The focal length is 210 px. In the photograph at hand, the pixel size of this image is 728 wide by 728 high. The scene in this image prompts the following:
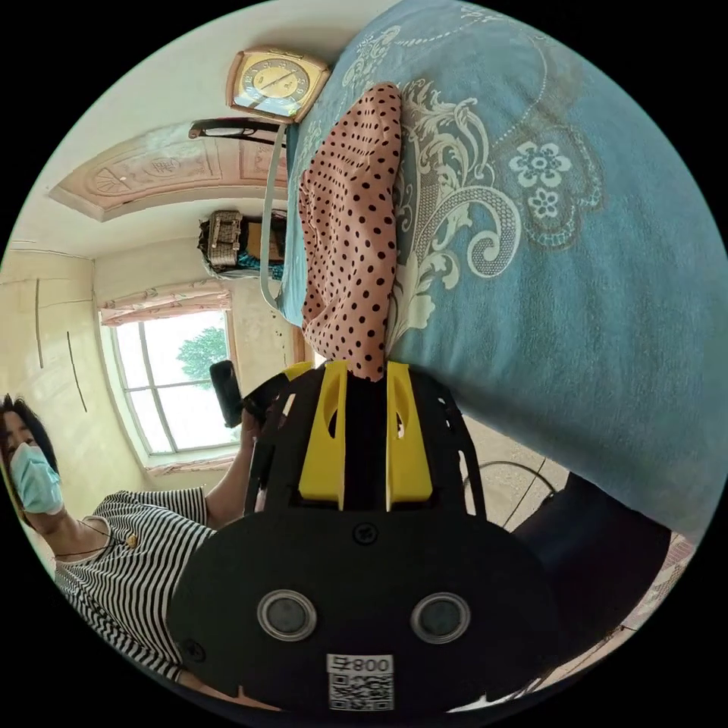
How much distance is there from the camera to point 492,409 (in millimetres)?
114

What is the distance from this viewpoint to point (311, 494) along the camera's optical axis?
0.059 metres

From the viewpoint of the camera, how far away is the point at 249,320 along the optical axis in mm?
2460

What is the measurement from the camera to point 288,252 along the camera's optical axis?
62.6 centimetres

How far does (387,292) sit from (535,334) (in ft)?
0.427

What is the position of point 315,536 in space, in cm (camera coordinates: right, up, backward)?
(-1.3, -4.2, -4.3)

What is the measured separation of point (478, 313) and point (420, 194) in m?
0.117

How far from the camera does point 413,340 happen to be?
167 mm

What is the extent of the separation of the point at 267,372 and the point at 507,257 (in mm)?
3064

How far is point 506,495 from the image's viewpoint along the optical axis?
57.9cm

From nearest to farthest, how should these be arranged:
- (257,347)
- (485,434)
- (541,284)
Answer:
(541,284), (485,434), (257,347)

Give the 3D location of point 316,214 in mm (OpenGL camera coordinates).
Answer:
(-77, 234, -265)

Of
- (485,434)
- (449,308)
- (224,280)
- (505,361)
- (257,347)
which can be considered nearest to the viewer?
(505,361)

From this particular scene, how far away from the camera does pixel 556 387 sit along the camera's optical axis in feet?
0.247

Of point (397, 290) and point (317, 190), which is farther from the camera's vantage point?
point (317, 190)

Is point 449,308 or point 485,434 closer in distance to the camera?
point 449,308

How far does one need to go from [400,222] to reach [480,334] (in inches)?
5.25

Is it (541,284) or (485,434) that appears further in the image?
(485,434)

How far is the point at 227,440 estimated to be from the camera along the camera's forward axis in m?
2.986

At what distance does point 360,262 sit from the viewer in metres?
0.187

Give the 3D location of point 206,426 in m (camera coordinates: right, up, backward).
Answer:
(-2.579, -0.903, -2.773)

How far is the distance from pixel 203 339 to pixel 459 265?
10.494ft

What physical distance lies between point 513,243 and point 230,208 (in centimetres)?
227.8
